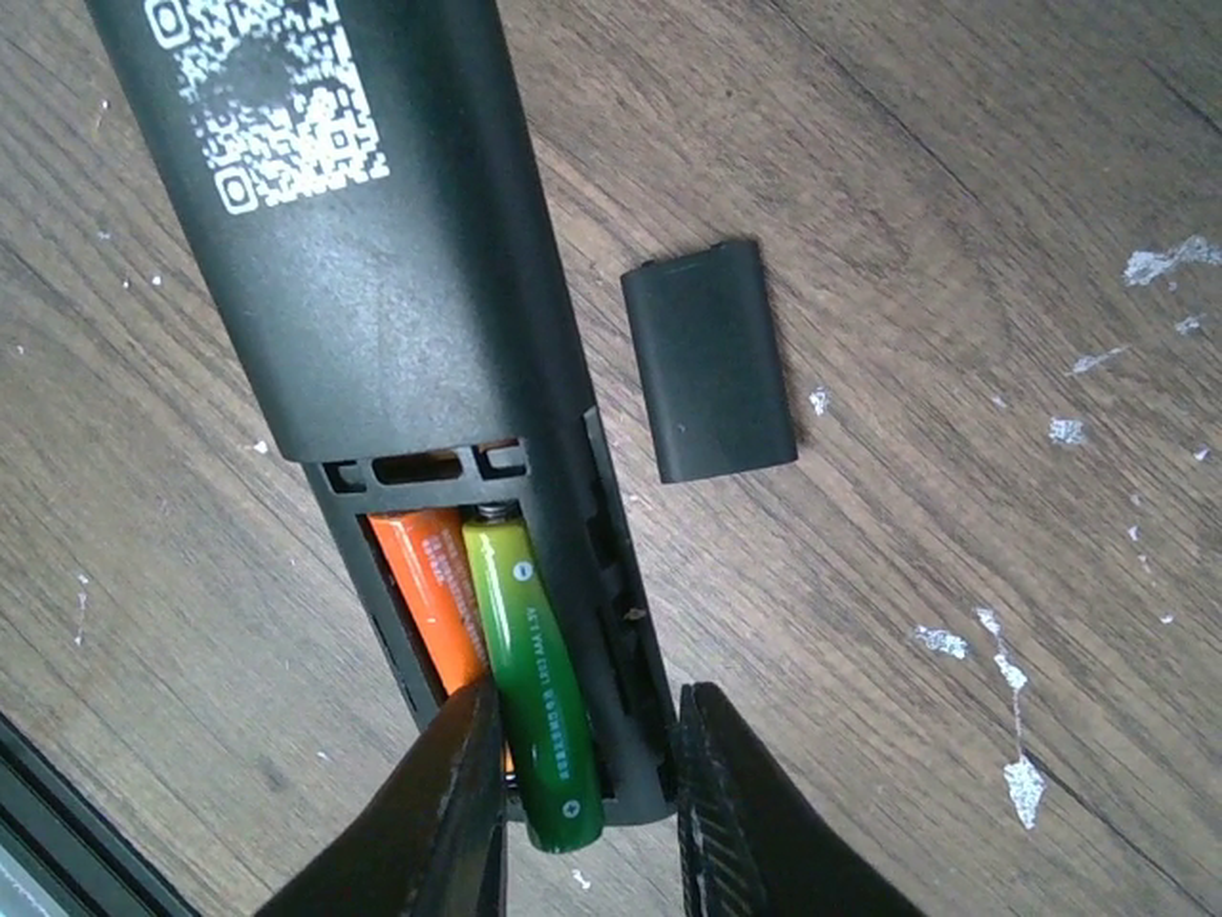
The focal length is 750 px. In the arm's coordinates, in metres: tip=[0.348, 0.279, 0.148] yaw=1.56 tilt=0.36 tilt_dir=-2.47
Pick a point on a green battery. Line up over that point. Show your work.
Green battery: pixel (531, 669)
Where the gripper would land: (619, 727)
Offset right in the picture ≈ -0.007 m
Offset up in the picture ≈ 0.012 m
Picture right, in the arm's axes = (cos(yaw), sin(yaw)) = (cos(1.56), sin(1.56)) = (0.011, 1.000)
Picture up, in the arm's axes = (-sin(yaw), cos(yaw)) = (-1.000, 0.011)
Move = offset right × picture right + offset up × picture up = -0.007 × (0.011, 1.000) + 0.012 × (-1.000, 0.011) = (-0.012, -0.007) m
Goal = tip + move = (0.348, 0.279) + (-0.012, -0.007) = (0.336, 0.272) m
Length of the move = √((-0.012)² + (-0.007)²) = 0.014 m
Lined up before moving (within 0.02 m)? 0.014 < 0.02, so yes
